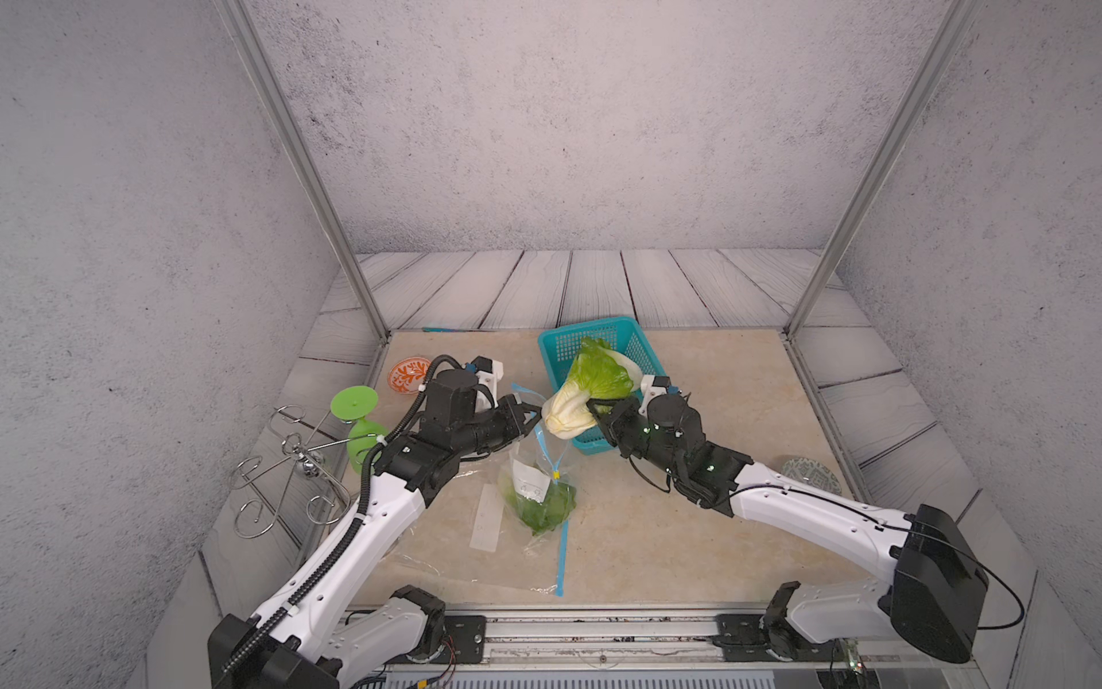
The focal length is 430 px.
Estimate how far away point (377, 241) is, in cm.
105.5
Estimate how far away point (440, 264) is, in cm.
111.5
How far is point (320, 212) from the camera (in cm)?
95.9
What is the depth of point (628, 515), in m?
0.90
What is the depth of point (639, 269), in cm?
112.5
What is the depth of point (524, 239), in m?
1.06
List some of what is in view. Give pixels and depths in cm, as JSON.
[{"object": "metal wire cup rack", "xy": [303, 450], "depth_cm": 64.6}]
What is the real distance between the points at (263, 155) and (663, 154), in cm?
77.0
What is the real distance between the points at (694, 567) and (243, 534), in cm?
74.4
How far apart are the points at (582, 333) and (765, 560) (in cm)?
63.6
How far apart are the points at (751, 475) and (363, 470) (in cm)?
48.2
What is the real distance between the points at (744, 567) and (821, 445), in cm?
36.9
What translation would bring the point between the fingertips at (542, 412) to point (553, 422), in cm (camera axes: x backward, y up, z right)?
3.3, -1.2, 1.9
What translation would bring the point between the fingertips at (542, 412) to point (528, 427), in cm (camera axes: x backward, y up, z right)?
5.5, -1.7, -1.9
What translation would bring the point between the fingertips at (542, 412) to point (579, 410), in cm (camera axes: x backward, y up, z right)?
1.0, 0.4, 6.4
